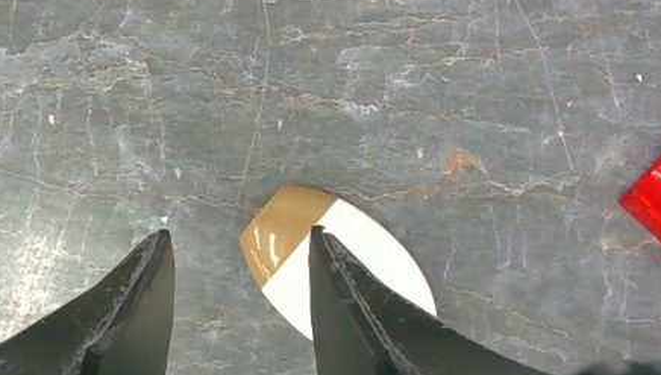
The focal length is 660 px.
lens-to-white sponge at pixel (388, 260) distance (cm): 31.0
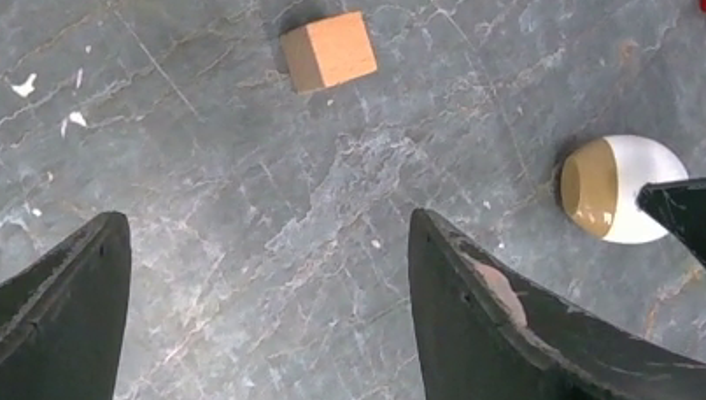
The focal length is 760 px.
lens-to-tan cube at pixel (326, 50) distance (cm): 33.7
